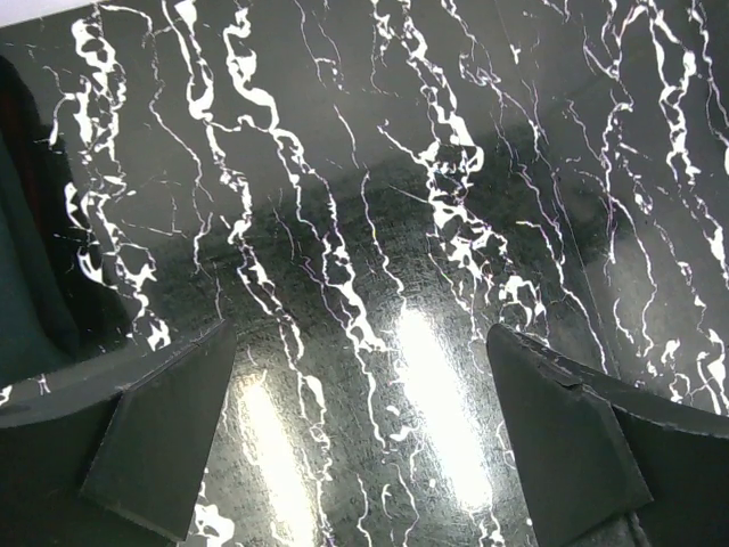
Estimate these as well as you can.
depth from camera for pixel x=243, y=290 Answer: Around 34.5 cm.
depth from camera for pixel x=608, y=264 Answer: Around 37.6 cm.
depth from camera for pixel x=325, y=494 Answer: Around 34.9 cm.
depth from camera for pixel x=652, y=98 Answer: Around 38.3 cm.
